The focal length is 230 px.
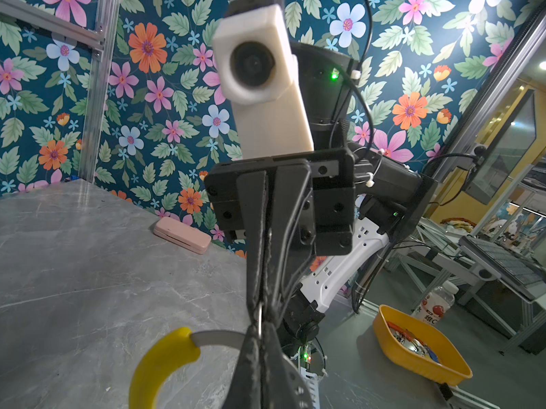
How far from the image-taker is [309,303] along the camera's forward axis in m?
0.454

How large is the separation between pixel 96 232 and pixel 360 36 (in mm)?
824

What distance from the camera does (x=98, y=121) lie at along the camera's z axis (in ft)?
2.370

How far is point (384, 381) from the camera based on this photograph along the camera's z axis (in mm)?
575

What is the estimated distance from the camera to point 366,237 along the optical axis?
1.492ft

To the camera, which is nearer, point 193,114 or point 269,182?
point 269,182

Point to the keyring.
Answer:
(218, 338)

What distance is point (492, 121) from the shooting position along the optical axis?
61.2cm

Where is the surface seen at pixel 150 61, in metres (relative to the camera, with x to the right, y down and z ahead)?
(-0.366, -0.396, 0.667)

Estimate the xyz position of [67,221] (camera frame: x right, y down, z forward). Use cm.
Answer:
(-52.4, 4.1, 55.7)

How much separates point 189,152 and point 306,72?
2.072 feet

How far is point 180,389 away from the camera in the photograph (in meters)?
0.372

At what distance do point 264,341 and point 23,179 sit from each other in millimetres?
852

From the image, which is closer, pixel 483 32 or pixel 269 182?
pixel 269 182

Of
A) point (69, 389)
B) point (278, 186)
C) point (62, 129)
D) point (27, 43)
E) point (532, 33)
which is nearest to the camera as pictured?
point (278, 186)

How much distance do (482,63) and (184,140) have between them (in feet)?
2.717

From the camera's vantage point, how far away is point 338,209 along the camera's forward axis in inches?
6.68

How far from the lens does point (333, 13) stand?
1.930 feet
